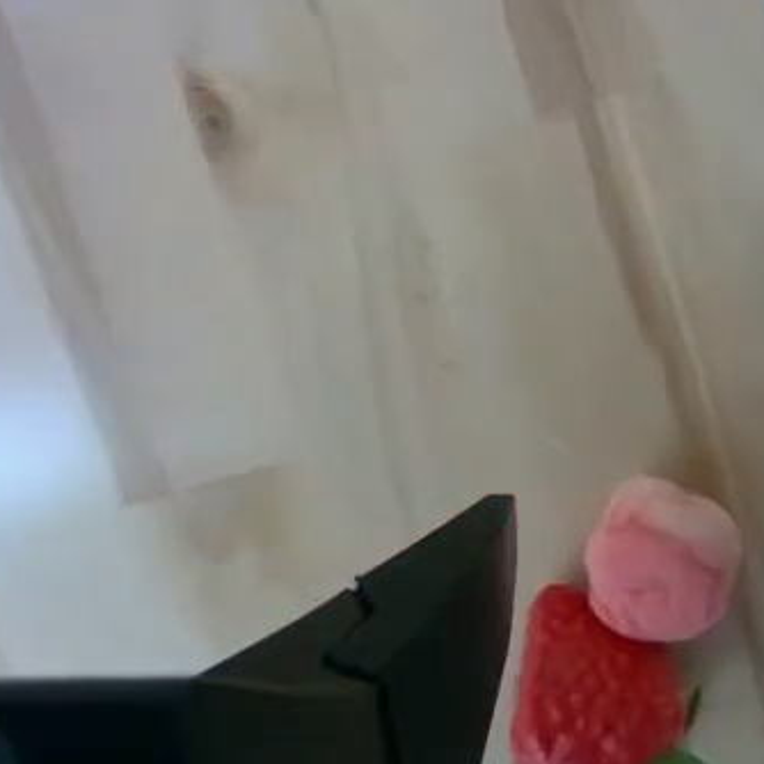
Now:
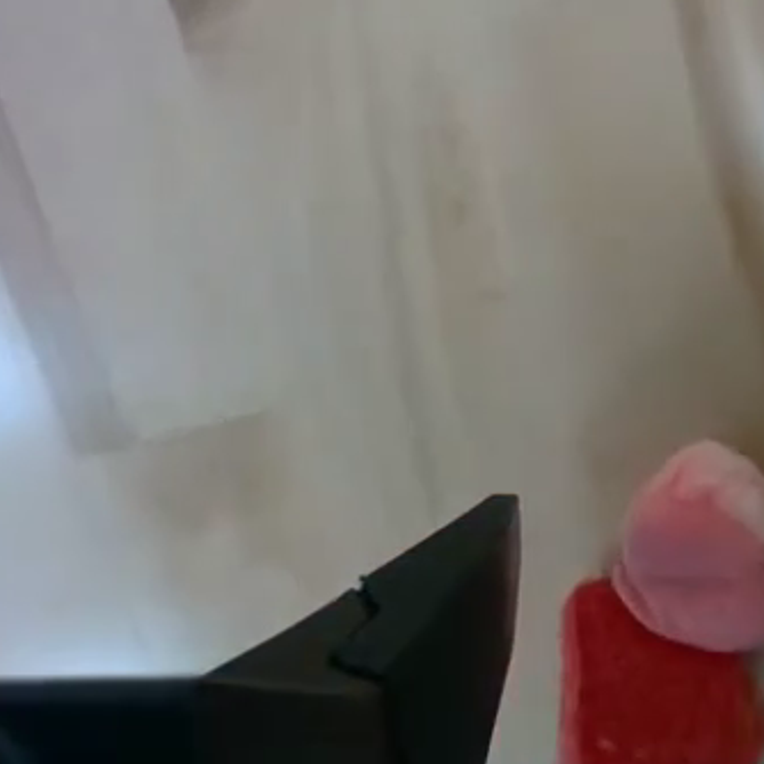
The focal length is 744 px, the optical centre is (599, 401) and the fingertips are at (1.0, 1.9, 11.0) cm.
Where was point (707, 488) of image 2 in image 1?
[655, 511]
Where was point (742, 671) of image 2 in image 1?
[665, 654]
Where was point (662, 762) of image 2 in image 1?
[602, 726]
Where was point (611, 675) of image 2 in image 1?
[564, 660]
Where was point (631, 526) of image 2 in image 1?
[595, 540]
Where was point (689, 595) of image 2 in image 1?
[643, 596]
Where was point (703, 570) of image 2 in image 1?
[654, 576]
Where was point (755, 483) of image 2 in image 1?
[692, 506]
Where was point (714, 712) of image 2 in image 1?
[643, 690]
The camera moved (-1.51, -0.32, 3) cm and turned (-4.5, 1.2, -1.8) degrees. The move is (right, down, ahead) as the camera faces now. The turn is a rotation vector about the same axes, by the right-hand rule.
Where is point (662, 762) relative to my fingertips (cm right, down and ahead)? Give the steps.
Match in image 1: (602, 726)
Lens distortion: small
Corrected for the turn = (602, 726) rotated by (4.5, -1.2, 1.8) degrees = (578, 658)
Shift in y = 658 - 762 = -104 px
Pixels from centre = 658 - 401 = 257 px
Depth = (focal length * move down - pixels from centre * move ahead) / shift = (744 * (-0.32) - 257 * 3) / (-104) = (-238.08 - 771) / (-104) = -1009.08 / (-104) = 9.7 cm
Right of the camera = (x - centre x) * depth / focal length = (662 - 599) * 9.7 / 744 = 0.8 cm
Down from the camera = (y - centre y) * depth / focal length = (762 - 401) * 9.7 / 744 = 4.7 cm
From the fingertips = (right, down, depth) - fingertips = (0.8, 4.7, 9.7) - (1.0, 1.9, 11.0) = (-0.2, 2.8, -1.3) cm
Between the fingers? no
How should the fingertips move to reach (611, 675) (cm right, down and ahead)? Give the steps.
Match in image 1: (564, 660)
Lens distortion: small
Corrected for the turn = (564, 660) rotated by (4.5, -1.2, 1.8) degrees = (542, 595)
Shift in y = 595 - 675 = -80 px
Pixels from centre = 595 - 401 = 194 px
Depth = (focal length * move down - pixels from centre * move ahead) / shift = (744 * (-0.32) - 194 * 3) / (-80) = (-238.08 - 582) / (-80) = -820.08 / (-80) = 10.3 cm
Right of the camera = (x - centre x) * depth / focal length = (611 - 599) * 10.3 / 744 = 0.2 cm
Down from the camera = (y - centre y) * depth / focal length = (675 - 401) * 10.3 / 744 = 3.8 cm
From the fingertips = (right, down, depth) - fingertips = (0.2, 3.8, 10.3) - (1.0, 1.9, 11.0) = (-0.8, 1.9, -0.7) cm
Between the fingers? maybe
